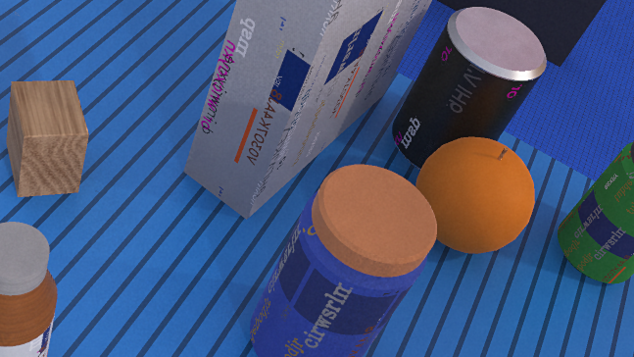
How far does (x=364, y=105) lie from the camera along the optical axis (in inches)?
26.03

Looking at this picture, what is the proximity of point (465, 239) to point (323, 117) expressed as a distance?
0.403 ft

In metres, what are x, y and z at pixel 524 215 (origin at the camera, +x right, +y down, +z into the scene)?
(0.136, 0.024, 0.576)

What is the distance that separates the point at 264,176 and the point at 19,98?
15.2cm

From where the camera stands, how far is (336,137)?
651mm

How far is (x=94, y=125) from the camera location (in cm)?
58.2

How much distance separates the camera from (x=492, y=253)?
0.62m

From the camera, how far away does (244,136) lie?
0.53 meters

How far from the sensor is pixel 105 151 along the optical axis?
22.44 inches

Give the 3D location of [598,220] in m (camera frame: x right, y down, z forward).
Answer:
(0.193, 0.029, 0.606)

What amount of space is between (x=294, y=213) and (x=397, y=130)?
119 mm

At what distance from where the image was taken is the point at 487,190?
0.56 m

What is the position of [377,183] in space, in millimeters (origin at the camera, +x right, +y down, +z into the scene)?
(31, 3, 444)

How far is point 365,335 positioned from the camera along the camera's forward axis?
18.13 inches

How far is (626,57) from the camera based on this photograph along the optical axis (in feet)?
8.24
